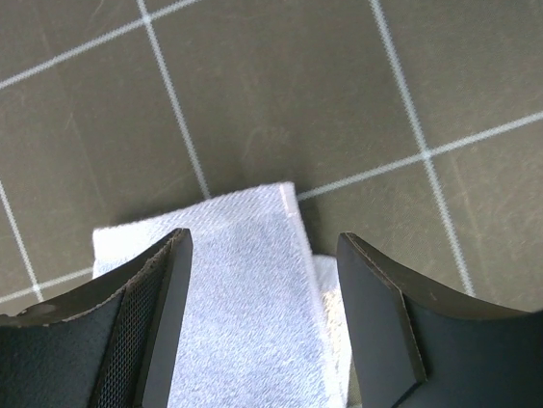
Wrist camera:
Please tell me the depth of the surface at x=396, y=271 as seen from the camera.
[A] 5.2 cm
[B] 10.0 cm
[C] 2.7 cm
B
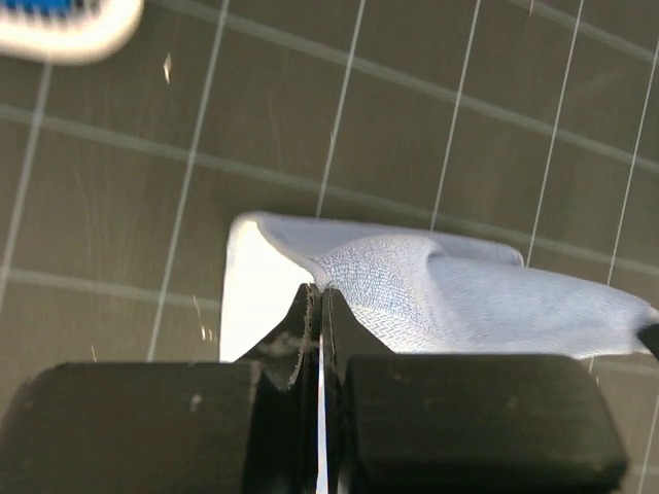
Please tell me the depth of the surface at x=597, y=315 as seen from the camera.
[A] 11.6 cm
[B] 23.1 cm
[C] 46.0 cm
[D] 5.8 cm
B
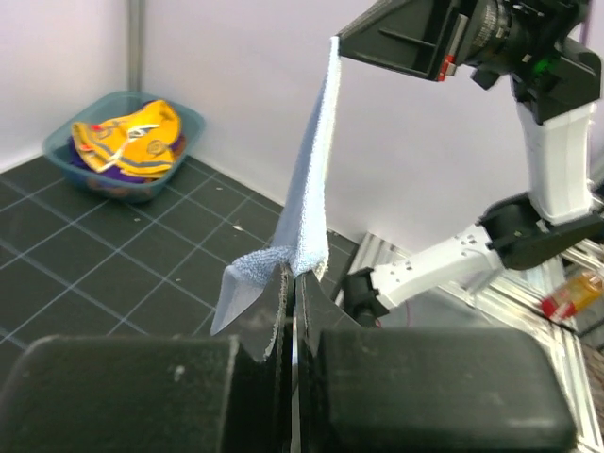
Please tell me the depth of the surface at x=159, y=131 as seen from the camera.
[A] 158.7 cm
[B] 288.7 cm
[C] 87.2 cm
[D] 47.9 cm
C
